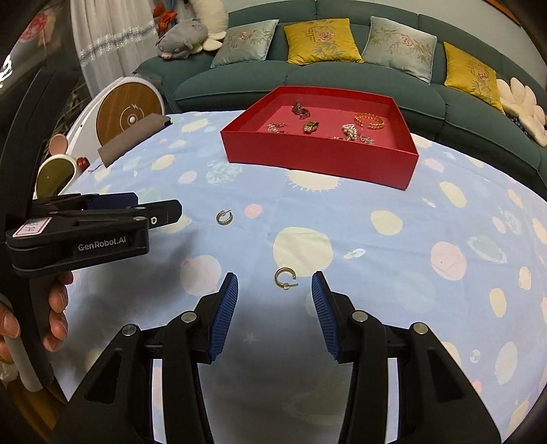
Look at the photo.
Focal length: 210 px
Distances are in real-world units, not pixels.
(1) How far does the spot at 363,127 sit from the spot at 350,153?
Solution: 166 millimetres.
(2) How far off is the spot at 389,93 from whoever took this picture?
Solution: 616 millimetres.
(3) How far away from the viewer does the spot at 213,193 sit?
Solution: 243 millimetres.
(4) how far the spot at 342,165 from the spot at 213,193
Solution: 154 millimetres.
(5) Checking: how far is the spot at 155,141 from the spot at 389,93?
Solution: 815 millimetres.
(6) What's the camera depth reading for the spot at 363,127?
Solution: 320 millimetres.
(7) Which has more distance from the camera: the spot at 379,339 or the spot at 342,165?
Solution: The spot at 342,165.
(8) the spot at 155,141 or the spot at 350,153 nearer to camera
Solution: The spot at 350,153.
